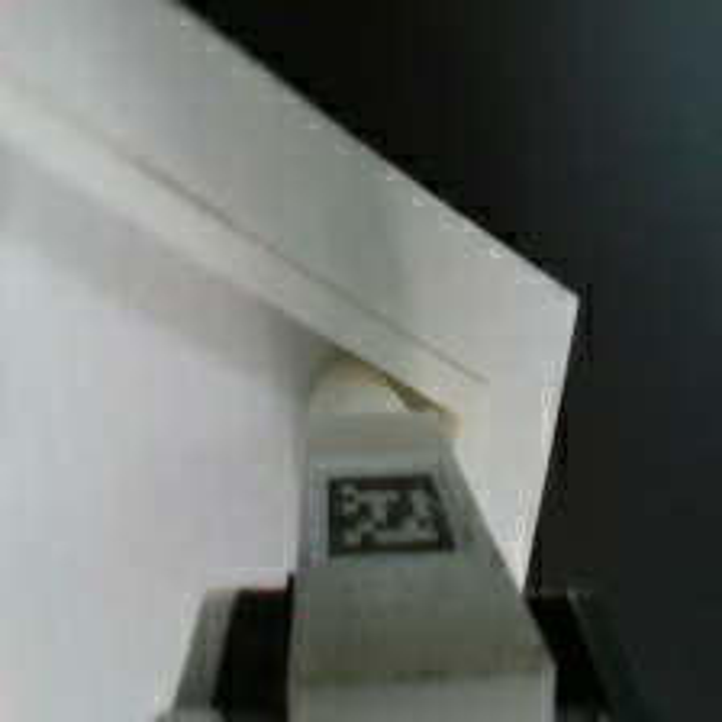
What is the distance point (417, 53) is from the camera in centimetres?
15.1

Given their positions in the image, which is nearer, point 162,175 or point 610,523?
point 162,175

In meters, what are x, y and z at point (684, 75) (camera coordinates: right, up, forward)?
(0.107, 0.053, 0.171)

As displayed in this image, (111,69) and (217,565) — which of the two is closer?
(111,69)

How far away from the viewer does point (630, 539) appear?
180 millimetres

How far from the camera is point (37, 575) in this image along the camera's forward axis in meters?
0.139

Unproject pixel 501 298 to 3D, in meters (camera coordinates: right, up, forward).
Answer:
(0.035, 0.008, 0.132)

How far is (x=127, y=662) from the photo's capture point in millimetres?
146

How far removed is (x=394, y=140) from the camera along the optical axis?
15.2cm

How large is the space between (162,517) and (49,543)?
0.096 feet

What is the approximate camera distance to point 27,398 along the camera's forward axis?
13.5 centimetres

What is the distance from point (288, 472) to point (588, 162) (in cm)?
11.1

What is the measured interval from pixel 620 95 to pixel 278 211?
0.118 meters

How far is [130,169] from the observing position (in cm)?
11.1

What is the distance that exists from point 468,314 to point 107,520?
10.3 cm

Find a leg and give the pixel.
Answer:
[391, 468]

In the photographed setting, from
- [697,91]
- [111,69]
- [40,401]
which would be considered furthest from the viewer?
[697,91]

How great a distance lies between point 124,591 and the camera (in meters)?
0.144
